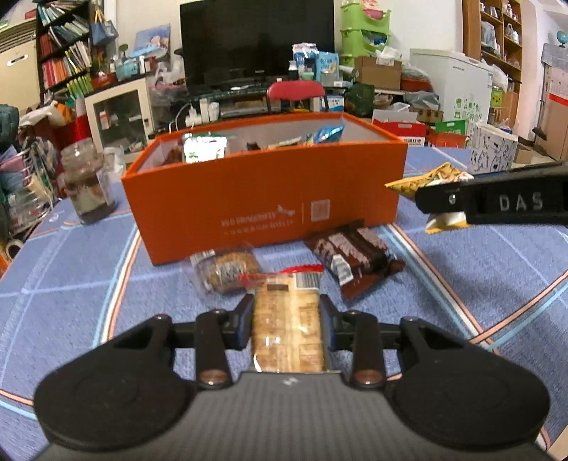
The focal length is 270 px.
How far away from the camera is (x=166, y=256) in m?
0.25

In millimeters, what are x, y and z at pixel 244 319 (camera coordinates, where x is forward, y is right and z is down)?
(113, -22, 38)

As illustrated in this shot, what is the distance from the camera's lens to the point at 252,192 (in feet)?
0.78

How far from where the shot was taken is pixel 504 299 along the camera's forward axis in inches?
7.72

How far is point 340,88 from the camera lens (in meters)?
1.45

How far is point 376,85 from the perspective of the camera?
149.1 centimetres

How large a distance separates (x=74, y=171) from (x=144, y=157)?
0.17 meters

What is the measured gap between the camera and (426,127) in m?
1.51

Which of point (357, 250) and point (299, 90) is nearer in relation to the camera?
point (357, 250)

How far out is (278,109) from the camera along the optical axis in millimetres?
1445

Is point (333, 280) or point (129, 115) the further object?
point (129, 115)

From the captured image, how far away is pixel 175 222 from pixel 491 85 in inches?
94.48

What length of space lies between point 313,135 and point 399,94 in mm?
1637

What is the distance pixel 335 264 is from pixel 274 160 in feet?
0.34

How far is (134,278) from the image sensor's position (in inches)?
9.56

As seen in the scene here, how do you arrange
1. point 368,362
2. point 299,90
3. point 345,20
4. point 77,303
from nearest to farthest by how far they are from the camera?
1. point 368,362
2. point 77,303
3. point 299,90
4. point 345,20

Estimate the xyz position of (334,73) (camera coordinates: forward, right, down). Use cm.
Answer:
(140.2, 25.6, -99.8)

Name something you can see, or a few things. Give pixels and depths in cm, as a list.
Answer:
- round cookie (223,271): 21.7 cm
- box (266,198): 24.4 cm
- jar (87,184): 31.1 cm
- long biscuit pack (288,326): 12.6 cm
- brown wafer pack (351,258): 22.4 cm
- cloth (71,283): 23.1 cm
